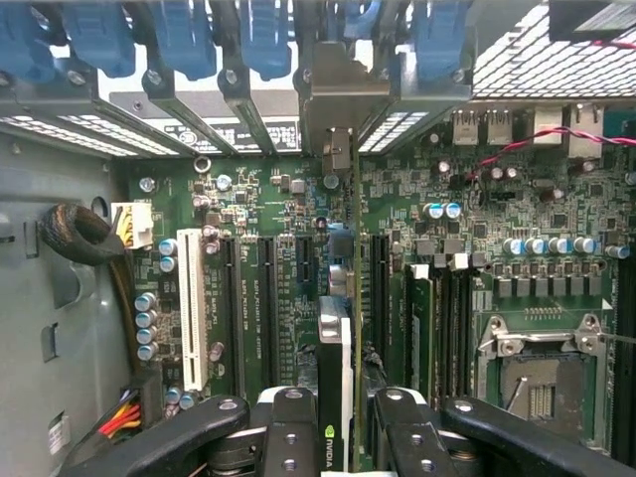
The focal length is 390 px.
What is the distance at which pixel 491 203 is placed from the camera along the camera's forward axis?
217mm

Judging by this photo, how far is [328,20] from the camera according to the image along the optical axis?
0.095 meters

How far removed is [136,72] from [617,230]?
0.826 feet

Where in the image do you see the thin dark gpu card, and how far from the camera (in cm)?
(333,397), 13.6 cm

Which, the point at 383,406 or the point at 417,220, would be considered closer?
the point at 383,406

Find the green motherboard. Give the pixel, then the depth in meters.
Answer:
(289, 215), 0.215 meters

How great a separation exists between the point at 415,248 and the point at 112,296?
0.543ft

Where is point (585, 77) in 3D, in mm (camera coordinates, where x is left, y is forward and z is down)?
(-105, 152, -65)

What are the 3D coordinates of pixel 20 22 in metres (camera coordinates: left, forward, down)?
(0.068, 0.089, -0.050)

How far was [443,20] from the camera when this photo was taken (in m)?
0.089

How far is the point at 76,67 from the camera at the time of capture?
0.100 m

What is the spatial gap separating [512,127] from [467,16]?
0.404 feet

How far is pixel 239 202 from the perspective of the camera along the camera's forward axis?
214 mm

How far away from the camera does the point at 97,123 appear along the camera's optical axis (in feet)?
0.422

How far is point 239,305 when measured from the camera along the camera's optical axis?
0.709ft

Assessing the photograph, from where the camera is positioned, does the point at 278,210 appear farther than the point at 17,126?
Yes

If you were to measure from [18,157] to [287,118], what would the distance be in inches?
4.84

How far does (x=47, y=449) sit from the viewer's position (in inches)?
6.06
